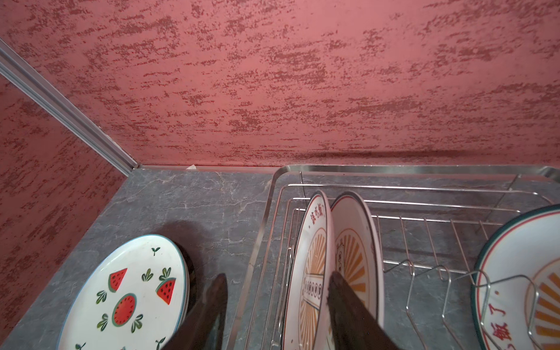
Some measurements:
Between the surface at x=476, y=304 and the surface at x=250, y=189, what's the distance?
That's roughly 35.8 cm.

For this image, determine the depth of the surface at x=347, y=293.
Around 8.3 cm.

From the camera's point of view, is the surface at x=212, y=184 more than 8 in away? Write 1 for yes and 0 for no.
1

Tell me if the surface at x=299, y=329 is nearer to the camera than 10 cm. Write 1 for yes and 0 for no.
0

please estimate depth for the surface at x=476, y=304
Roughly 22.6 cm from the viewpoint.

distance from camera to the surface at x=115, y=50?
Around 31.5 cm.

